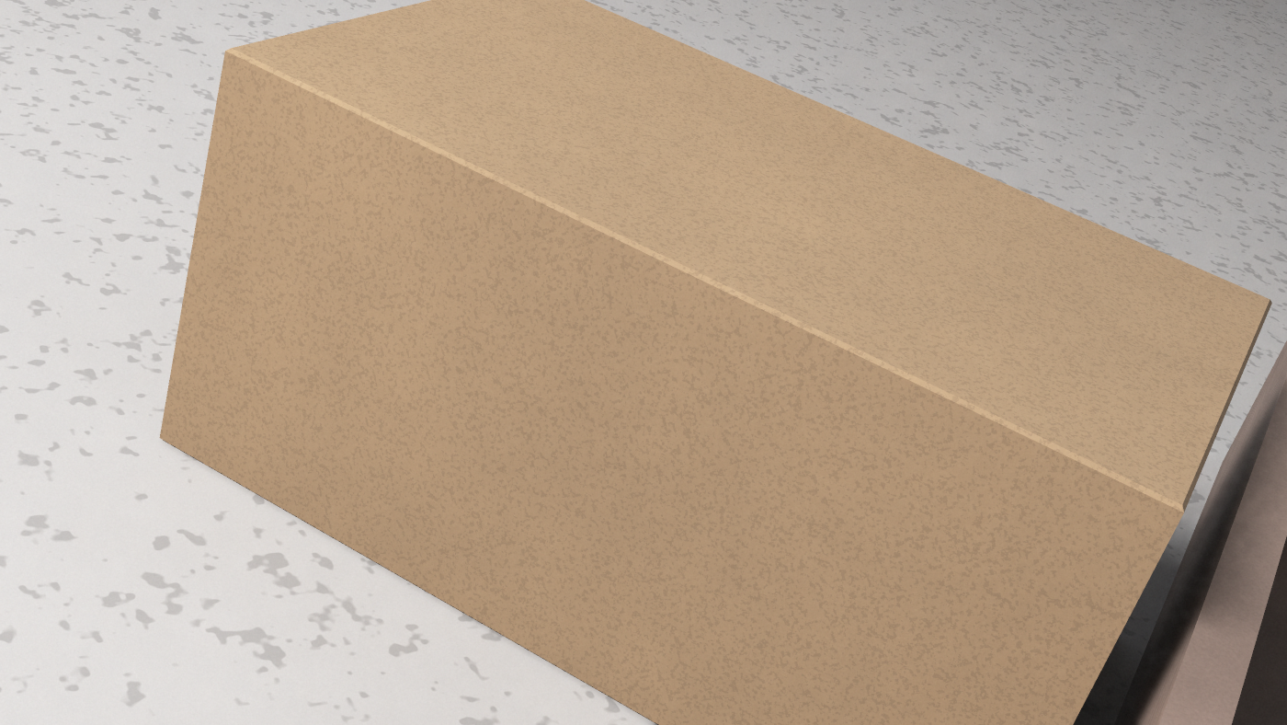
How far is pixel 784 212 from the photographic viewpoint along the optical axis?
0.35 m

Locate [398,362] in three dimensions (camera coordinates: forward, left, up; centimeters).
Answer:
(34.6, 5.1, 0.0)

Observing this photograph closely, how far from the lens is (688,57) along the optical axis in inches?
16.57

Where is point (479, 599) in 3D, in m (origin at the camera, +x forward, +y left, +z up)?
(0.357, 0.035, -0.051)

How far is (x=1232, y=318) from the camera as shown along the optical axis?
36.7cm

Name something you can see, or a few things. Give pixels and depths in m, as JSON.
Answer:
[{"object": "box", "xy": [689, 370], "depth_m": 0.315}]

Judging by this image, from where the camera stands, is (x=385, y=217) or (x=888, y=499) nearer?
(x=888, y=499)

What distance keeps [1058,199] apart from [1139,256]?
0.35m

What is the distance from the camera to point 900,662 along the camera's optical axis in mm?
315

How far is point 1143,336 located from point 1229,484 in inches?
3.84

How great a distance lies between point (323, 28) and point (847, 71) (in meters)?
0.47

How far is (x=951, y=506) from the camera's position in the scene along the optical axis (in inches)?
11.81

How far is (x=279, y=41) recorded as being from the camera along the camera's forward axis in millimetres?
351

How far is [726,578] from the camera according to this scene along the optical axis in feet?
1.07

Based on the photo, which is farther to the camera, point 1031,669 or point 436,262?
point 436,262

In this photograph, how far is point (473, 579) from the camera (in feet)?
1.17

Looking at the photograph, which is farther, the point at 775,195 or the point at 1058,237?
the point at 1058,237

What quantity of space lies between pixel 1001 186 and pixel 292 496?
0.600 feet
